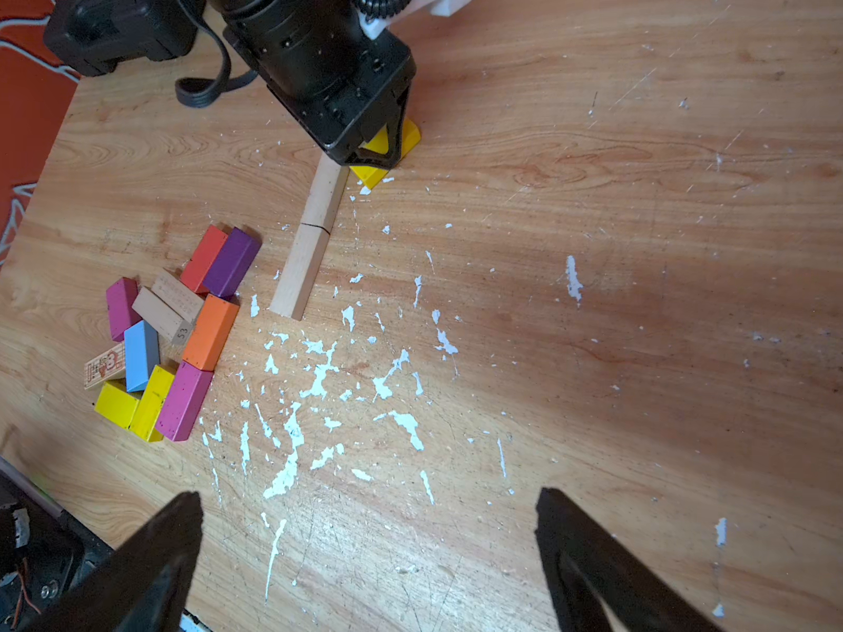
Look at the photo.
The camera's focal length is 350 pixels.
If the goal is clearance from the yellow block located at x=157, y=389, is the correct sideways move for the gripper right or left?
Right.
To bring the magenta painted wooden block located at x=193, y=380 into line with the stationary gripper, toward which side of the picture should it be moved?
Right.
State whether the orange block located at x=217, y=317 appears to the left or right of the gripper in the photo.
Left.
